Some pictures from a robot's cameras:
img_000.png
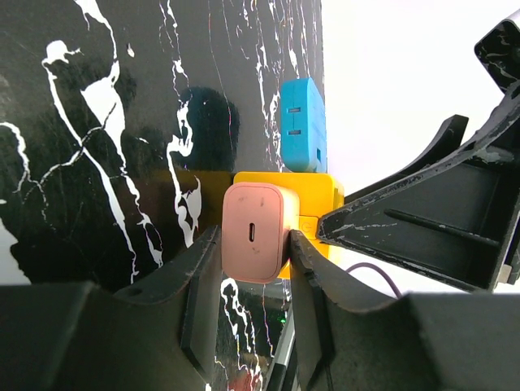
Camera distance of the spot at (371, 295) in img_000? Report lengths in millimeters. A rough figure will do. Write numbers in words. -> Seventy-six millimetres
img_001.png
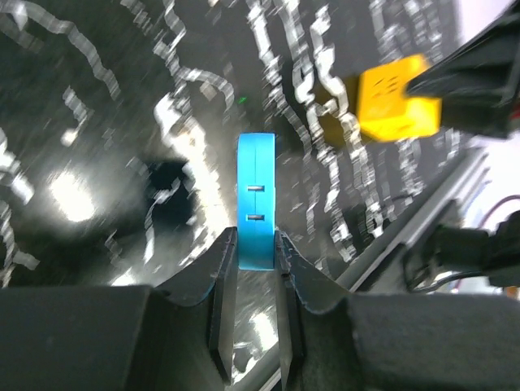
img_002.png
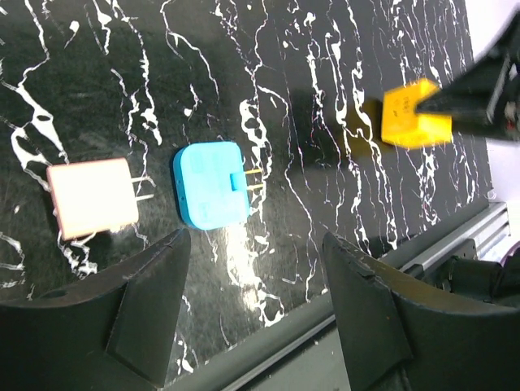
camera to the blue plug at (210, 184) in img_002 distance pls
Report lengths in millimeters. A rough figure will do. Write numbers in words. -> Two hundred thirty-nine millimetres
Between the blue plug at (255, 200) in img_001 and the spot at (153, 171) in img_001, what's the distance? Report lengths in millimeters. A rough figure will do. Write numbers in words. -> Eighty-two millimetres
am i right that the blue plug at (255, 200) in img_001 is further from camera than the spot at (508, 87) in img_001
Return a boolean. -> False
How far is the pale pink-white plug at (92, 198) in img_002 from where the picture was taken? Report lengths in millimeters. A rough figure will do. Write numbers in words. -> One hundred eighty-five millimetres
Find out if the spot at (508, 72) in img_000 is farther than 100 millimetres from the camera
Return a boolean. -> True
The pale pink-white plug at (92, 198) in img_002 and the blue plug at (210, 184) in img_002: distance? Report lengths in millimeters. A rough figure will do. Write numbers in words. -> Eighty-two millimetres
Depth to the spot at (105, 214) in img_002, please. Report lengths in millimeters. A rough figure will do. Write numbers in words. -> One hundred eighty-nine millimetres
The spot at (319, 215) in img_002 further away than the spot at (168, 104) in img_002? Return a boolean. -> True
